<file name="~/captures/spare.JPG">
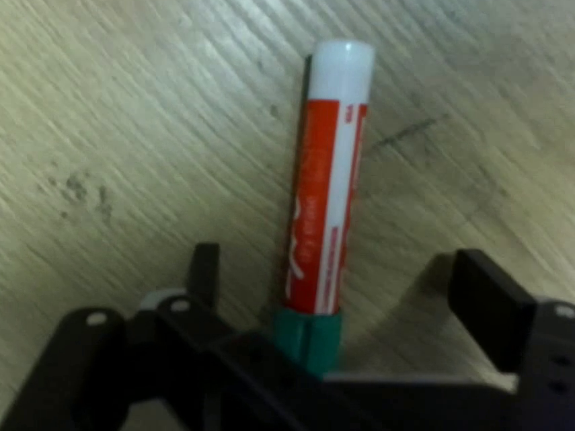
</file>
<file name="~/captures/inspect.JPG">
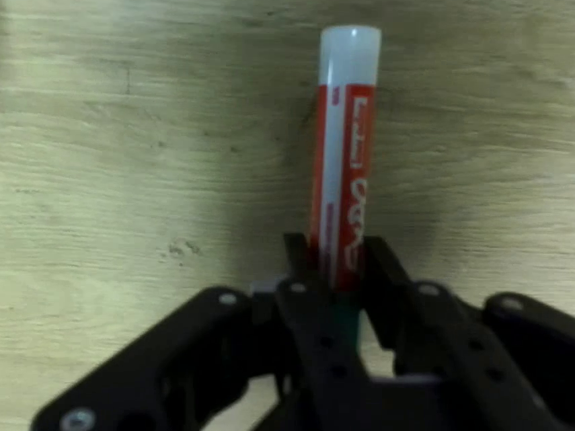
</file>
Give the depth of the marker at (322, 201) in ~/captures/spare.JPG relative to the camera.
0.152m
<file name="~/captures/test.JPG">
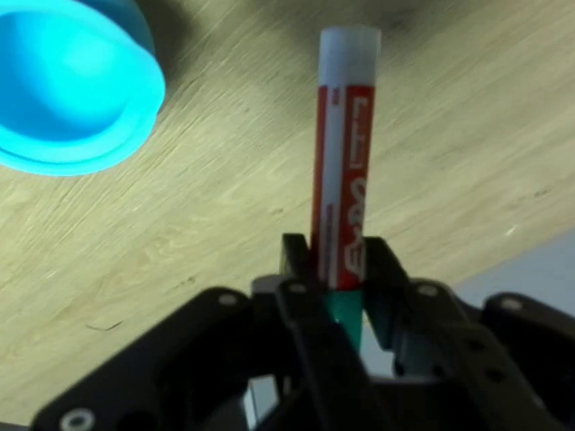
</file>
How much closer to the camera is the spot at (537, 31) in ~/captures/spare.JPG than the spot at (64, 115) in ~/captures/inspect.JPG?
0.046m
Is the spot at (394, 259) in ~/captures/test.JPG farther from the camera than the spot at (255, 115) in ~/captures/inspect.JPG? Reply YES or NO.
NO
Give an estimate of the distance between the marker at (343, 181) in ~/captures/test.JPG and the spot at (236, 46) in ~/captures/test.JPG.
0.177m
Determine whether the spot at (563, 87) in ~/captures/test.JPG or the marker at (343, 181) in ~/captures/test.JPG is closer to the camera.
the marker at (343, 181) in ~/captures/test.JPG
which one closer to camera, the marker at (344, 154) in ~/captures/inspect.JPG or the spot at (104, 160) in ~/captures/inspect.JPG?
the marker at (344, 154) in ~/captures/inspect.JPG
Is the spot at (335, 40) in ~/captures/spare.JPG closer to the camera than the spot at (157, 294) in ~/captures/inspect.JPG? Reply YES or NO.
YES
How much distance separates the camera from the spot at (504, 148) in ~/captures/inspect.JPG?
0.241m
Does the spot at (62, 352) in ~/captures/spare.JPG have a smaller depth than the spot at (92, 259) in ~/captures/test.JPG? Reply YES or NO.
YES
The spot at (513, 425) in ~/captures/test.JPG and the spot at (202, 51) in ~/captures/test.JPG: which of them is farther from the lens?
the spot at (202, 51) in ~/captures/test.JPG
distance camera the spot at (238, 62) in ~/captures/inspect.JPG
0.211m
